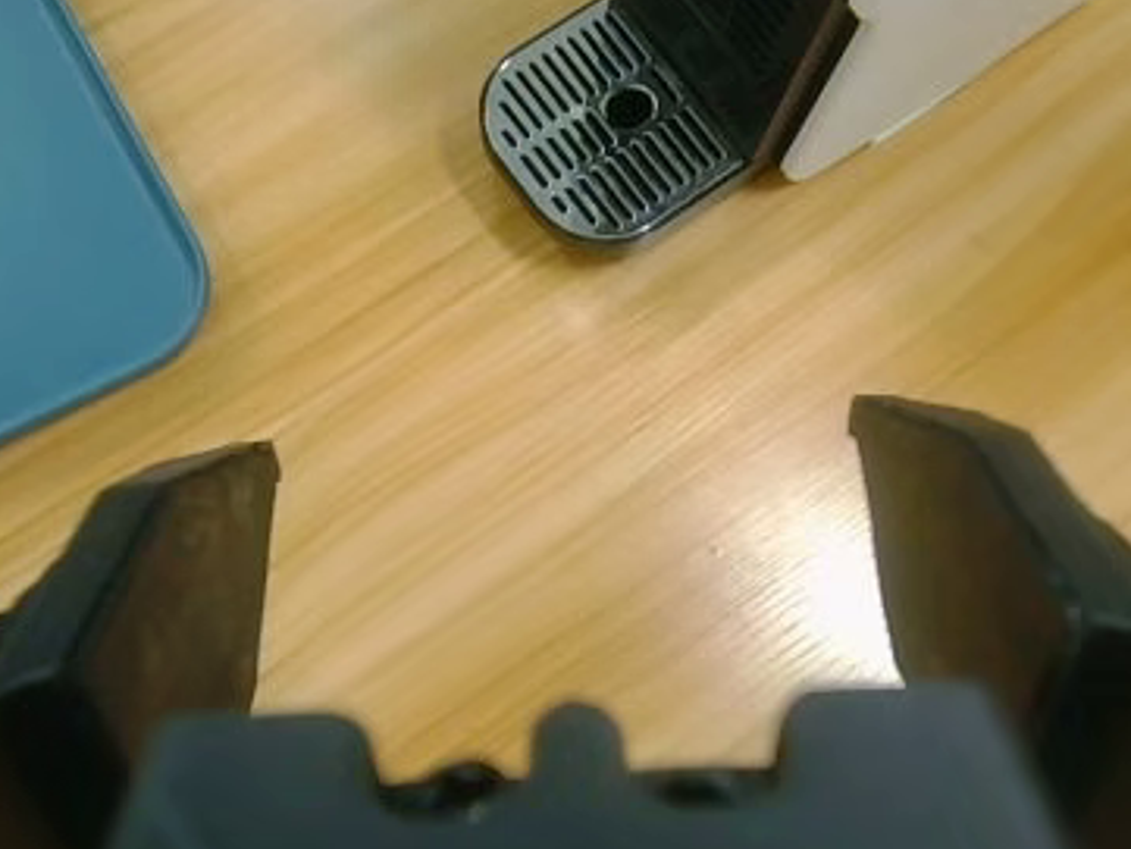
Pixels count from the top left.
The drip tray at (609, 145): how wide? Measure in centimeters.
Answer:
7.2
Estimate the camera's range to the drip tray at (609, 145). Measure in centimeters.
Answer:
33.9
